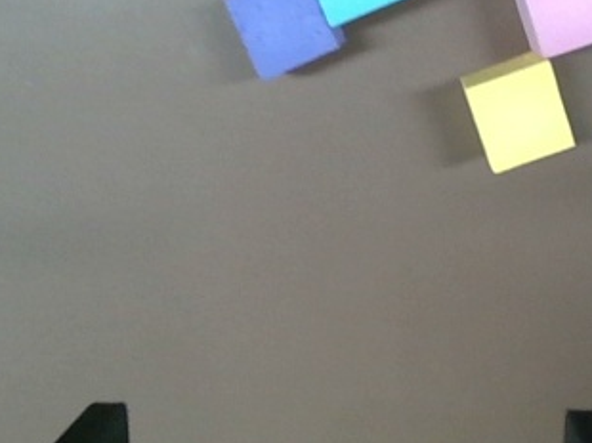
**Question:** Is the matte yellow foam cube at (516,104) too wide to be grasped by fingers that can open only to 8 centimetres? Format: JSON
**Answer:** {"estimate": false}

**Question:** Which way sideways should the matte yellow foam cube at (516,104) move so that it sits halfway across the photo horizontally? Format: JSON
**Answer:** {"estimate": "left"}

